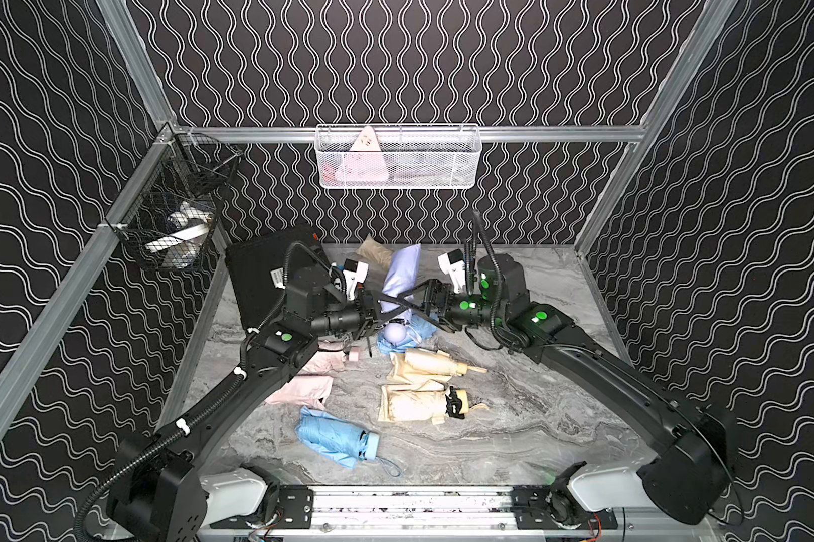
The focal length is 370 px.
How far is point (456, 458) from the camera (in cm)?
82.3
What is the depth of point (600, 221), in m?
1.16
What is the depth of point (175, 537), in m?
0.42
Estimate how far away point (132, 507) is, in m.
0.42
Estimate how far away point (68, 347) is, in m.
0.64
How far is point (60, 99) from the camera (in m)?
0.63
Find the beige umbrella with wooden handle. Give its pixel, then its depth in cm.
(401, 402), 85.8 cm
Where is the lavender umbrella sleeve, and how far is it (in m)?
(403, 268), 0.742 m
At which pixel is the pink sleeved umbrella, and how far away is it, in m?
(322, 361), 0.927 m
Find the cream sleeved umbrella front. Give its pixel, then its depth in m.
(417, 365), 0.923 m
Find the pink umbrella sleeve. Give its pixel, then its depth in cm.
(313, 390), 87.3 cm
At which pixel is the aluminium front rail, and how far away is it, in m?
(337, 511), 0.769 m
